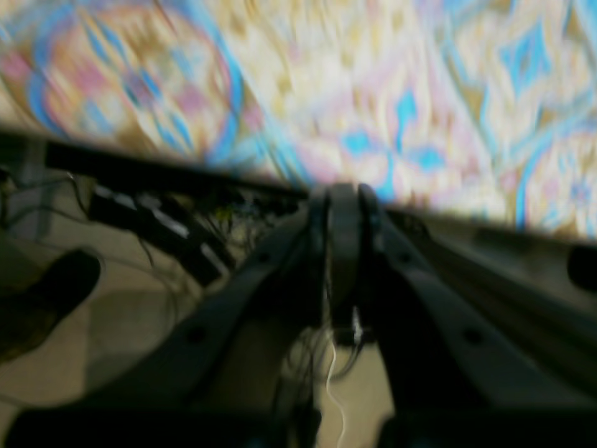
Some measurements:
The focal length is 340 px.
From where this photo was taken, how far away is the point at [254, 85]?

Around 6in.

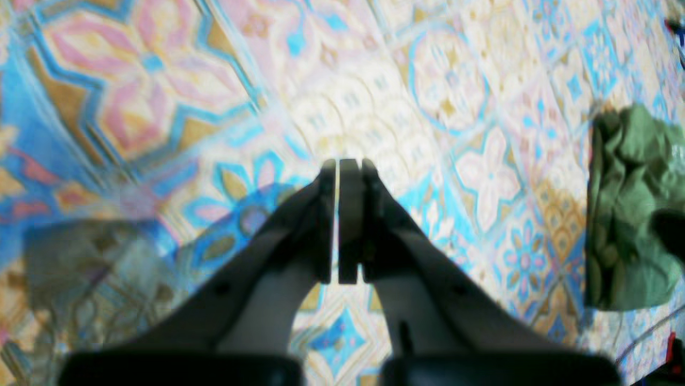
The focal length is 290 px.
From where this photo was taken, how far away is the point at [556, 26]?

Around 12in.

